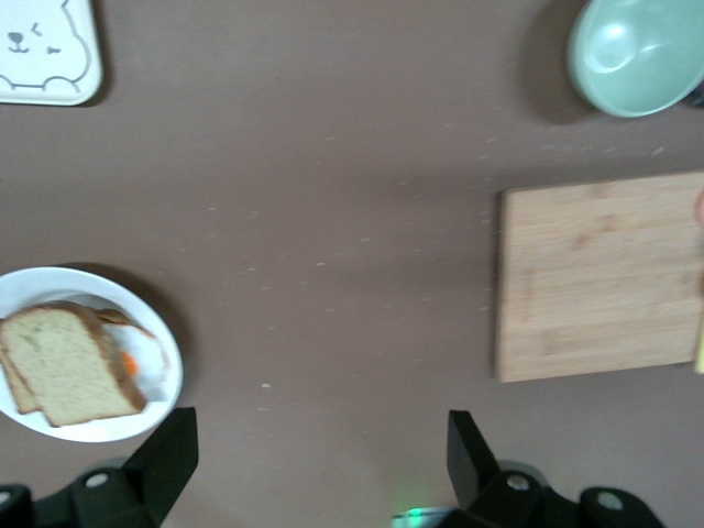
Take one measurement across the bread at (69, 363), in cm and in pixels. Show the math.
Actual size: about 13.9 cm
Edges: (32, 307), (105, 417)
Apparent size = sqrt((105 - 32)^2 + (417 - 307)^2) = 132 px
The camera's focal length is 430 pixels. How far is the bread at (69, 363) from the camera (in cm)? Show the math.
Distance = focal length * actual size / apparent size = 430 * 13.9 / 132 = 45.3 cm
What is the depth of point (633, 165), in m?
0.441
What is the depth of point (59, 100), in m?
0.392
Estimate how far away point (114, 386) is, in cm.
44.1
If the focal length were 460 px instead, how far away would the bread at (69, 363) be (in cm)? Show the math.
Distance = focal length * actual size / apparent size = 460 * 13.9 / 132 = 48.4 cm
